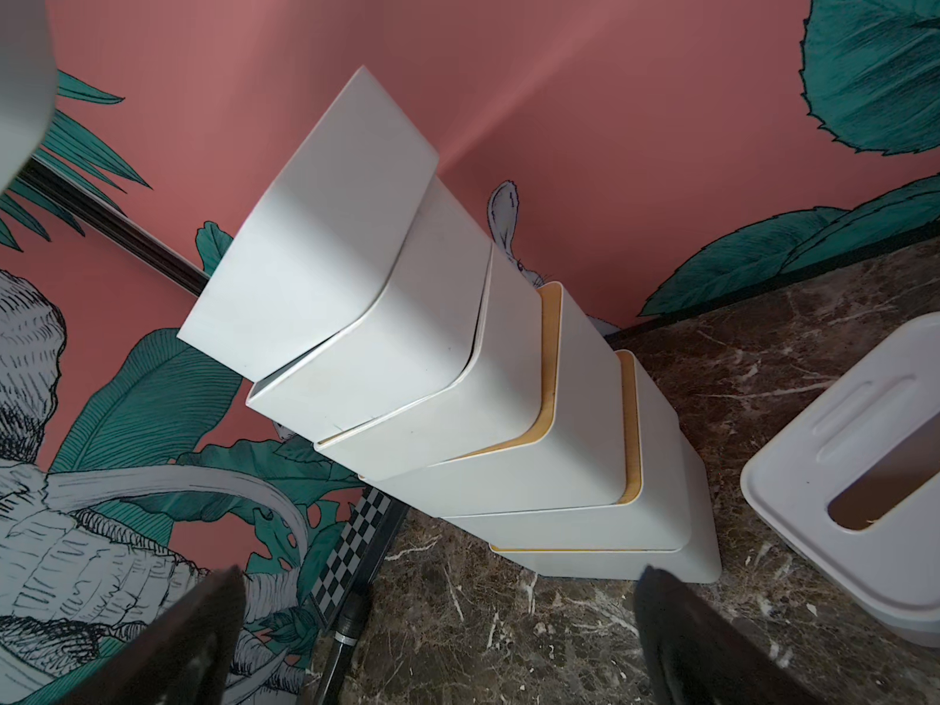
Question: how much do we shift the wrist sideways to center the fingers on the separate box at (484, 409)
Report lengths in metres.
Answer: 0.027 m to the right

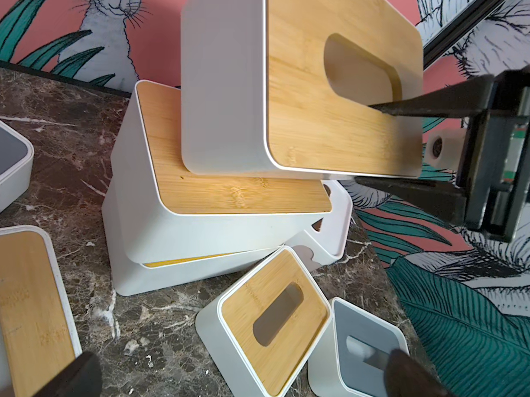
Question: how much do we shift the wrist sideways to center the fingers on the top box at (300, 50)
Report lengths in metres.
Answer: 0.033 m to the right

